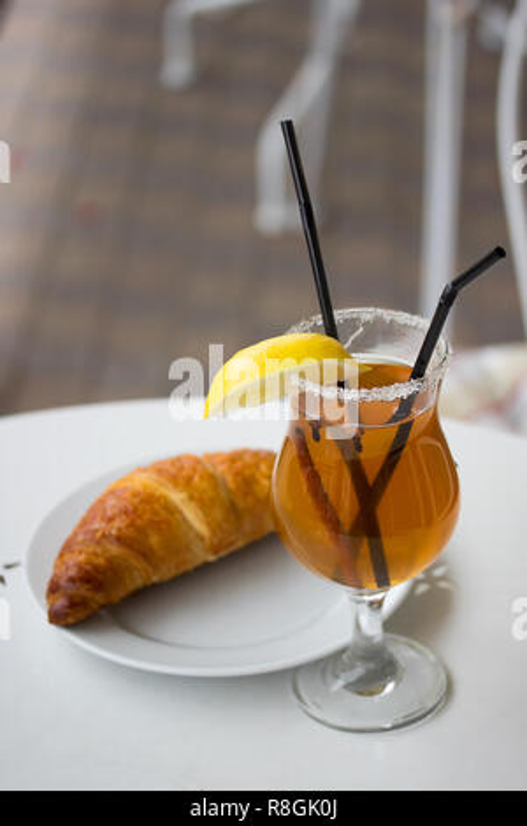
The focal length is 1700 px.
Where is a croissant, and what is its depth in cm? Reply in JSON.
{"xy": [160, 528], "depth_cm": 80.5}
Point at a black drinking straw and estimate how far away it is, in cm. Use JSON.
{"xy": [334, 334], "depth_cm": 73.3}
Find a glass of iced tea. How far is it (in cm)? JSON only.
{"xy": [368, 514], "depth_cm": 71.6}
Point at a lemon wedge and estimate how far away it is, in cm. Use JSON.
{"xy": [276, 369], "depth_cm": 69.0}
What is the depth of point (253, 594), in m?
0.812
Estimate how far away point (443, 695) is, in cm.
74.8
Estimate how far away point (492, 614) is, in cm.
80.0
